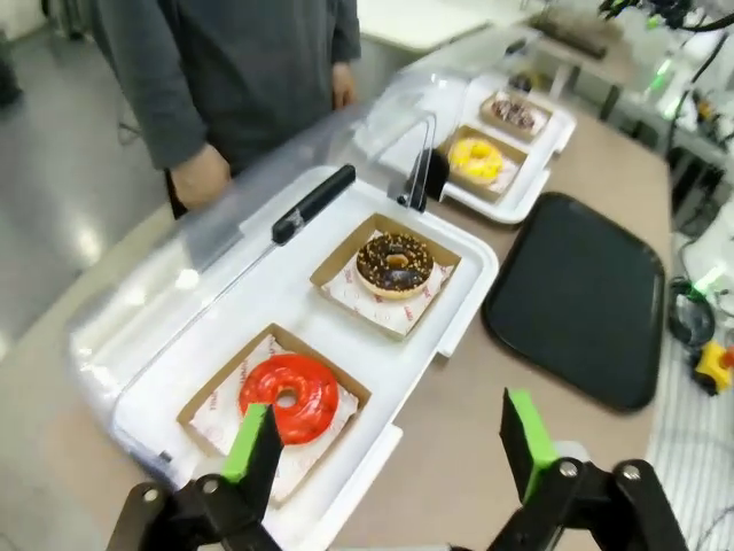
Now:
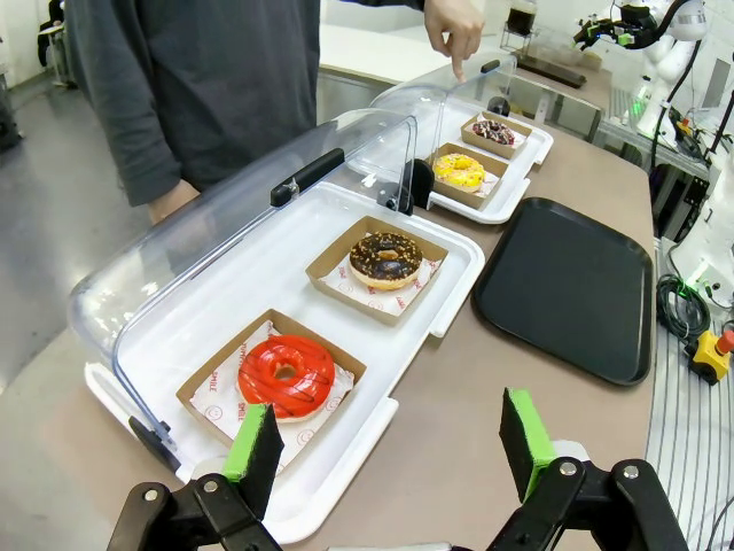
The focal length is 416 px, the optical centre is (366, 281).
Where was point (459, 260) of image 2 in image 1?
[471, 266]
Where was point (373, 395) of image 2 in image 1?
[377, 420]
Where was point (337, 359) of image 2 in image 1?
[341, 381]
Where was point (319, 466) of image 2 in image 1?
[321, 492]
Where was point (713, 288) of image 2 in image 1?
[722, 294]
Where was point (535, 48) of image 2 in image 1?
[556, 12]
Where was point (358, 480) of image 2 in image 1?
[358, 505]
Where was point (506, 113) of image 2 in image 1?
[527, 89]
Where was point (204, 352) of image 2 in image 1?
[204, 367]
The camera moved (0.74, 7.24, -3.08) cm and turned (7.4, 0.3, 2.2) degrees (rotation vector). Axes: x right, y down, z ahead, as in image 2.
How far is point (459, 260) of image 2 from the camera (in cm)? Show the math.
In image 1: (471, 266)
Lens distortion: small
With the camera's turn undone = (471, 266) rotated by (-7.4, -0.3, -2.2) degrees = (469, 316)
Shift in y = 316 - 260 = 56 px
Pixels from centre = 316 - 281 = 35 px
Depth = (focal length * move down - pixels from centre * move ahead) / shift = (416 * 7.24 - 35 * (-3.08)) / 56 = (3011.84 - (-107.8)) / 56 = 3119.64 / 56 = 55.7 cm
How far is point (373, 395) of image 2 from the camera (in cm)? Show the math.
In image 1: (377, 420)
Lens distortion: small
With the camera's turn undone = (377, 420) rotated by (-7.4, -0.3, -2.2) degrees = (382, 482)
Shift in y = 482 - 395 = 87 px
Pixels from centre = 482 - 281 = 201 px
Depth = (focal length * move down - pixels from centre * move ahead) / shift = (416 * 7.24 - 201 * (-3.08)) / 87 = (3011.84 - (-619.08)) / 87 = 3630.92 / 87 = 41.7 cm
